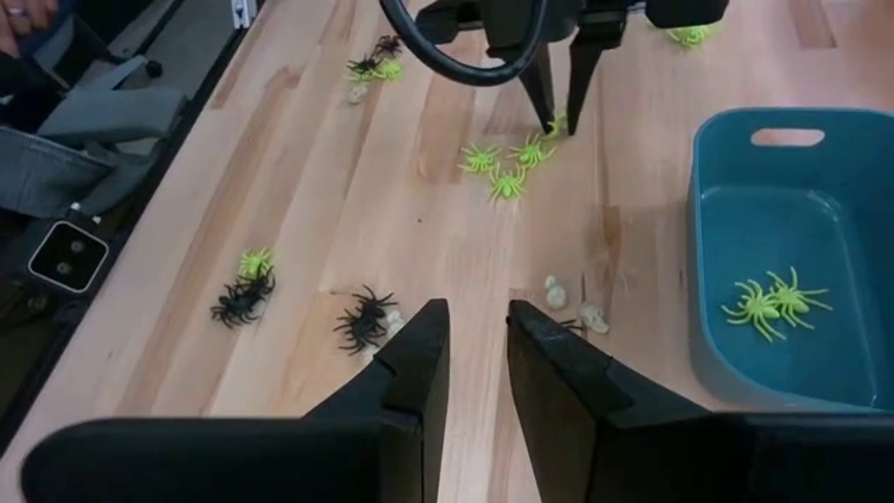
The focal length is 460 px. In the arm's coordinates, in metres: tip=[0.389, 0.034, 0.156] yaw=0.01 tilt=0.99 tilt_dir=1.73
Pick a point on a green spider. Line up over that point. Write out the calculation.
Green spider: pixel (759, 309)
Spot straight below the gripper: (529, 452)
Error right in the picture ≈ 0.129 m
Error up in the picture ≈ 0.063 m
Picture right, in the arm's axes = (cos(yaw), sin(yaw)) = (cos(0.01), sin(0.01)) = (1.000, 0.010)
Picture up, in the arm's axes = (-sin(yaw), cos(yaw)) = (-0.010, 1.000)
Move = error right × picture right + error up × picture up = 0.129 × (1.000, 0.010) + 0.063 × (-0.010, 1.000) = (0.128, 0.064) m
Goal = tip + move = (0.389, 0.034) + (0.128, 0.064) = (0.517, 0.098) m
Length of the move = √(0.128² + 0.064²) = 0.143 m
Lined up before the move (within 0.02 m)? 0.143 ≥ 0.02, so no
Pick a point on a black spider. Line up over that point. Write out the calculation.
Black spider: pixel (233, 309)
Spot straight below the gripper: (529, 452)
Error right in the picture ≈ -0.192 m
Error up in the picture ≈ 0.097 m
Picture right, in the arm's axes = (cos(yaw), sin(yaw)) = (cos(0.01), sin(0.01)) = (1.000, 0.010)
Picture up, in the arm's axes = (-sin(yaw), cos(yaw)) = (-0.010, 1.000)
Move = error right × picture right + error up × picture up = -0.192 × (1.000, 0.010) + 0.097 × (-0.010, 1.000) = (-0.193, 0.095) m
Goal = tip + move = (0.389, 0.034) + (-0.193, 0.095) = (0.196, 0.129) m
Length of the move = √((-0.193)² + 0.095²) = 0.215 m
Lined up before the move (within 0.02 m)? 0.215 ≥ 0.02, so no
